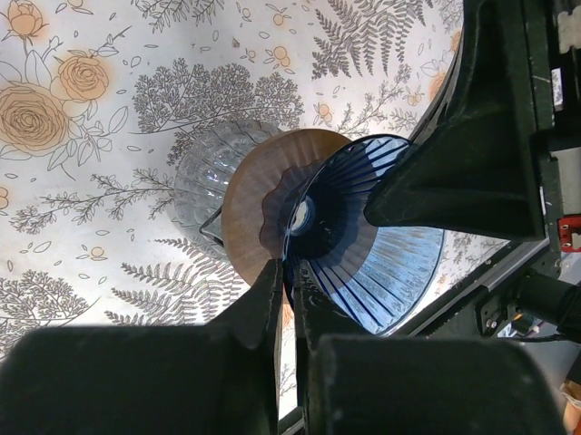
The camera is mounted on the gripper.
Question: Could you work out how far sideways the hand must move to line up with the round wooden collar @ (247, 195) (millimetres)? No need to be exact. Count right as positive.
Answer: -20

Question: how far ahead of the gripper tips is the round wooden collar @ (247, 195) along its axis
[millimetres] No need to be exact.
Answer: 41

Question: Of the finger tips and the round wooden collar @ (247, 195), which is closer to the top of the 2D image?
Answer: the round wooden collar @ (247, 195)

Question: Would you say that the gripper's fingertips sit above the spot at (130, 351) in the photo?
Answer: yes

